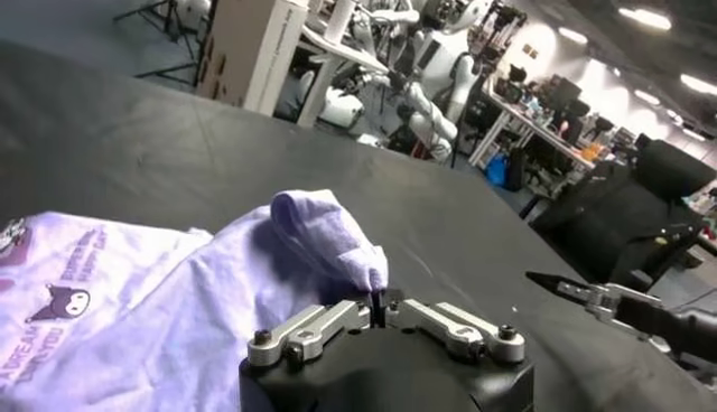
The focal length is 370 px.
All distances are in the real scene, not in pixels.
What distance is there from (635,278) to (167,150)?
1609 mm

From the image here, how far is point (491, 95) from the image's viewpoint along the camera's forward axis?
379.9 centimetres

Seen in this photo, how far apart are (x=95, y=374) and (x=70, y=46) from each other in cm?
266.8

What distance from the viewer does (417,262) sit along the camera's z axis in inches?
18.42

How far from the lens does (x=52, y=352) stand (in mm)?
197

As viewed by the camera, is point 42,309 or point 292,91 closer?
point 42,309

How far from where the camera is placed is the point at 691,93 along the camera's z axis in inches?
169.68

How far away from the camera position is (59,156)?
1.053 ft

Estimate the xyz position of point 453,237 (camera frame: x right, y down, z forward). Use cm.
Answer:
(14.7, 4.8, 57.3)

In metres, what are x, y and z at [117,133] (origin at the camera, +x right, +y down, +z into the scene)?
(-0.253, -0.077, 0.382)

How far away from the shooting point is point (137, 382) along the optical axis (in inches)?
7.86

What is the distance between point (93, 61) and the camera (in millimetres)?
2108

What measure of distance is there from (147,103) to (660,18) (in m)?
5.811

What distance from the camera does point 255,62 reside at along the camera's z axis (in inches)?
47.28

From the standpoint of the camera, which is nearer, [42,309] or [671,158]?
[42,309]

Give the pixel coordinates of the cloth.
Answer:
(337, 240)

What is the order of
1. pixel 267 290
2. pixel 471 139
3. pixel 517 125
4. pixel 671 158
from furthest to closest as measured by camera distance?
pixel 471 139
pixel 517 125
pixel 671 158
pixel 267 290

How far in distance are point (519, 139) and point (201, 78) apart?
3.336 meters
